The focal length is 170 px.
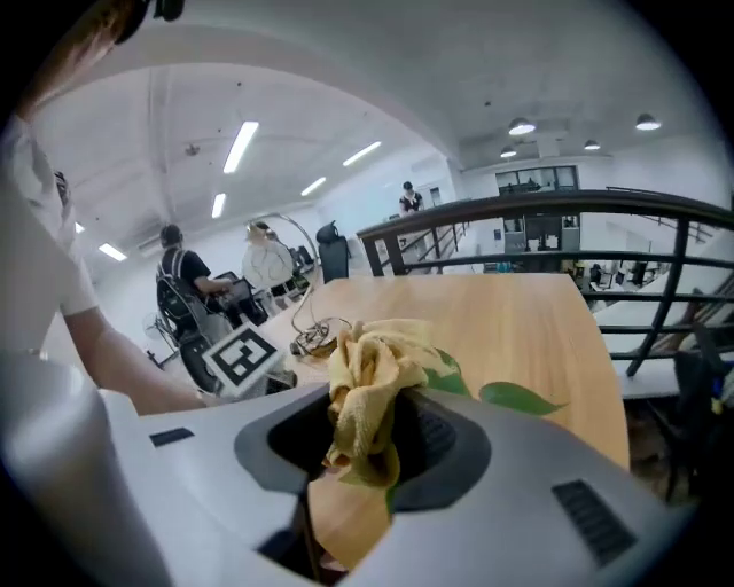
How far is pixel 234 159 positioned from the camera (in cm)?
179.7

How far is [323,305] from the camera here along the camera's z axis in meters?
0.793

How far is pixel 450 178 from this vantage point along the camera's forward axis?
12.302ft

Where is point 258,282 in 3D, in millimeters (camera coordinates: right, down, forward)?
(-258, -37, 377)

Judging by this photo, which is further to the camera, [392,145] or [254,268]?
[392,145]

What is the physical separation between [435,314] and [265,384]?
0.441m

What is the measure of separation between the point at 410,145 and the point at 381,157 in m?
0.914

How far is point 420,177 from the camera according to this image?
161.10 inches

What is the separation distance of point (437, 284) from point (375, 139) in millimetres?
5236

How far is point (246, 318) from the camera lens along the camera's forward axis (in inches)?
69.68

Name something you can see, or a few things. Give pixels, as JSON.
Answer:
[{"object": "cloth", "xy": [373, 368]}]

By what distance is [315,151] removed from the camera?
11.775ft

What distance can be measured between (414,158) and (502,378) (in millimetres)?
5446

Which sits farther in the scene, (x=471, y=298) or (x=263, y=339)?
(x=471, y=298)

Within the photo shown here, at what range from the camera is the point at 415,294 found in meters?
0.620

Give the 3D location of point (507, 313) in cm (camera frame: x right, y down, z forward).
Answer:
(34.9, 3.9, 36.1)

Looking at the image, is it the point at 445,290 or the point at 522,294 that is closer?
the point at 522,294

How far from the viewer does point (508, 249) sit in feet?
18.753
